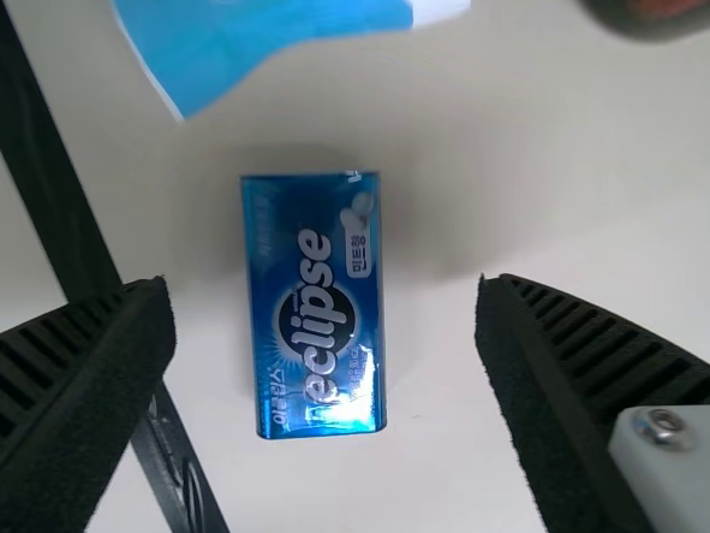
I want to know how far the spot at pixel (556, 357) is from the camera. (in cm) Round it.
8
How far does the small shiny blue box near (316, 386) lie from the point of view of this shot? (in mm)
138
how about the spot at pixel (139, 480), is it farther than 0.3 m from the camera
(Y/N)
N
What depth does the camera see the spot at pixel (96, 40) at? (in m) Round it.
0.14
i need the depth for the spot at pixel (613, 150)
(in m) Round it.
0.15
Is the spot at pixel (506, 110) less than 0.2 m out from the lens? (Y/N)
Y
